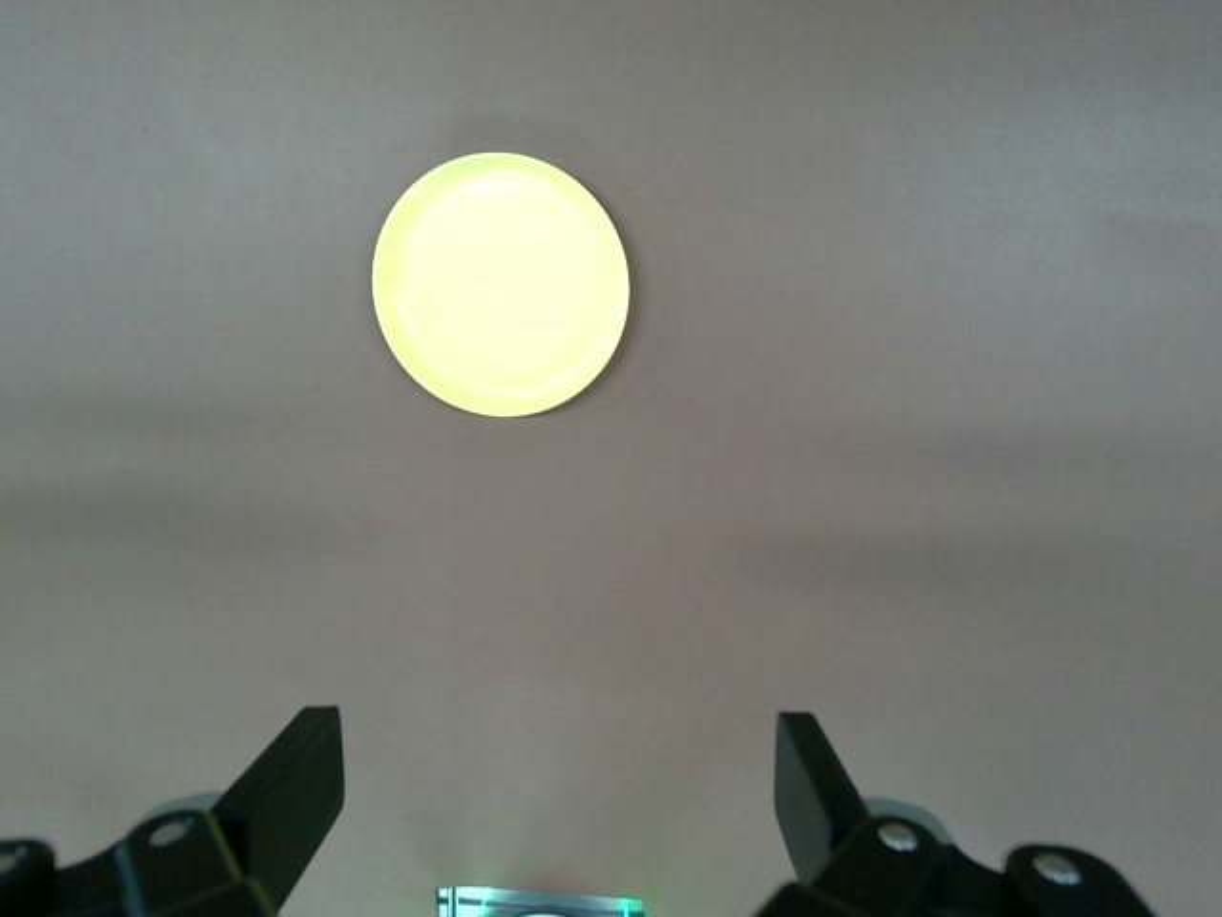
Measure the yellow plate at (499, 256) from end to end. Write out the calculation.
Physical size ≈ 18.5 cm
Endpoints: (501, 153), (501, 415)
Apparent size = 415 - 153 = 262 px
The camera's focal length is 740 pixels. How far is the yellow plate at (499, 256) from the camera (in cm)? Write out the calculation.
Depth = focal length · physical size / apparent size = 740 · 18.5 / 262 = 52.3 cm
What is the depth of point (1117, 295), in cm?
52.9
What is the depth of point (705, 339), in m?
0.548
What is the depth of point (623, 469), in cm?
57.5
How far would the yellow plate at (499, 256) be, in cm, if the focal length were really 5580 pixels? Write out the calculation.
Depth = focal length · physical size / apparent size = 5580 · 18.5 / 262 = 394.0 cm
